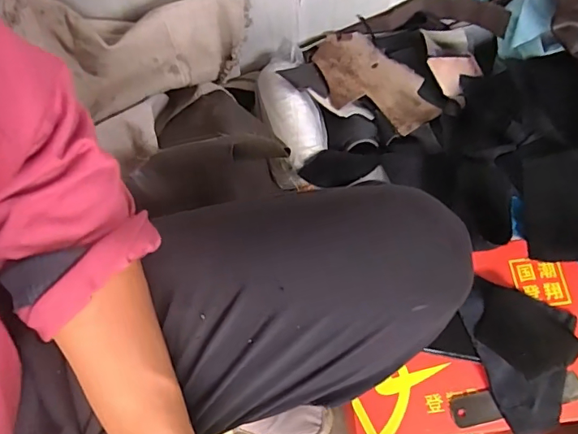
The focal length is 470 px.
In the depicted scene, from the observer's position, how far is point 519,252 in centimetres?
57.5

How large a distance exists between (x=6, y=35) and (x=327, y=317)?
0.777 ft

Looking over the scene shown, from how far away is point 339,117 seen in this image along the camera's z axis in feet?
1.97

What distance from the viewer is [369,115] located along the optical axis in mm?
602

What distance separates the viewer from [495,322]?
533 millimetres

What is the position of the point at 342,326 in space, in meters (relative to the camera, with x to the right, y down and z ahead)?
(0.036, 0.073, 0.315)

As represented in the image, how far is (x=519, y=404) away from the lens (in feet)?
1.70

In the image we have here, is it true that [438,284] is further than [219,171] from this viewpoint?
No

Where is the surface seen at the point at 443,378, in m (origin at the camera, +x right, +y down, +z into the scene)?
(0.177, 0.184, 0.540)

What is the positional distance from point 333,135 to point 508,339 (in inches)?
12.37

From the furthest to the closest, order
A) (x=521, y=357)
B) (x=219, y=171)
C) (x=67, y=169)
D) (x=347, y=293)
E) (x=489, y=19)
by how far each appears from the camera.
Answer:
(x=489, y=19) > (x=521, y=357) > (x=219, y=171) > (x=347, y=293) > (x=67, y=169)

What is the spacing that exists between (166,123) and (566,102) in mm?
452

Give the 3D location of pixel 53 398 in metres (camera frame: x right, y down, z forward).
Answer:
(-0.158, 0.122, 0.322)

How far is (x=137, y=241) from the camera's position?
0.30 m

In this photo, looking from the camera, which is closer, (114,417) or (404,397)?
(114,417)

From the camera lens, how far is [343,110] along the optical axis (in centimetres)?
60.1

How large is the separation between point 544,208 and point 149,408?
0.47 meters

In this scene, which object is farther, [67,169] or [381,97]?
[381,97]

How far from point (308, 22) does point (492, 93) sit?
247 mm

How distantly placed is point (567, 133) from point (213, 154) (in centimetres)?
38.5

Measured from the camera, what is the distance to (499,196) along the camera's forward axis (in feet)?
1.66

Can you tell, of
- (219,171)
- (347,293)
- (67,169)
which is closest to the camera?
(67,169)

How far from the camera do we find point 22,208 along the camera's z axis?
0.28 m
